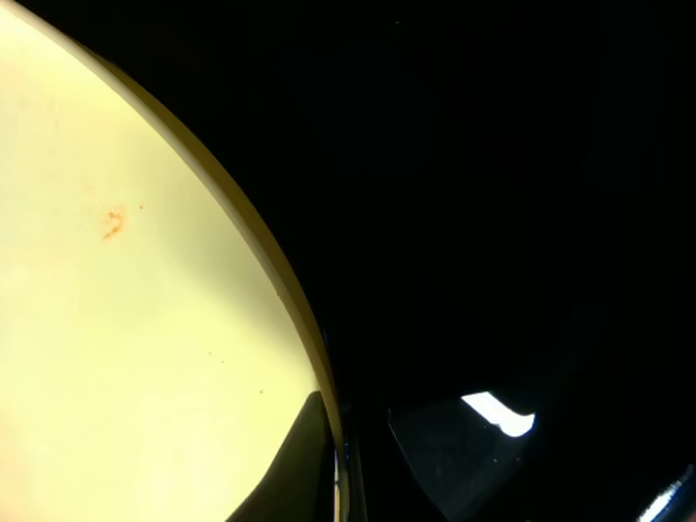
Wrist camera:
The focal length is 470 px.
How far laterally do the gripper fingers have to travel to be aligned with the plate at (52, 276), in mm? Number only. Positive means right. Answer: -62
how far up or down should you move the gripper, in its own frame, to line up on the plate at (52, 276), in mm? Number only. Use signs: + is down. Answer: -25
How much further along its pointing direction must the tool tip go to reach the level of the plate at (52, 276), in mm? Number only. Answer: 19
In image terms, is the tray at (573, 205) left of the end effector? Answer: No
